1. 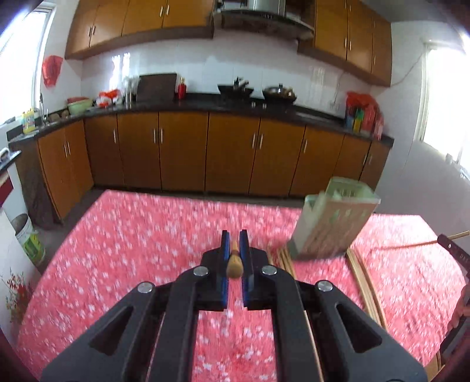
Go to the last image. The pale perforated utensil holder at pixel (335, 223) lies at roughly 0.8 ft from the camera.
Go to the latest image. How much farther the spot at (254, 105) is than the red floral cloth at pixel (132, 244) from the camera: 3.6 ft.
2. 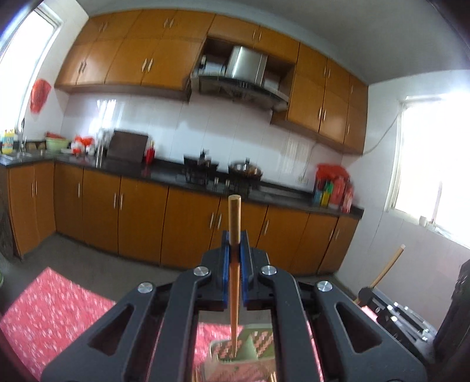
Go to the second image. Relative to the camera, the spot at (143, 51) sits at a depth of 3.6 ft.
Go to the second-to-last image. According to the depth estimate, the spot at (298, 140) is 4.5 ft from the camera.
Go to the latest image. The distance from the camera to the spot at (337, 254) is 5.5 ft.
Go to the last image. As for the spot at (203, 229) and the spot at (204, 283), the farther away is the spot at (203, 229).
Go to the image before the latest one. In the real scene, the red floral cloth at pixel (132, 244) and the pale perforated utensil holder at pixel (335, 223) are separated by 1.2 ft, point to point.
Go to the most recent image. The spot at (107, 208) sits 3.8 ft from the camera.
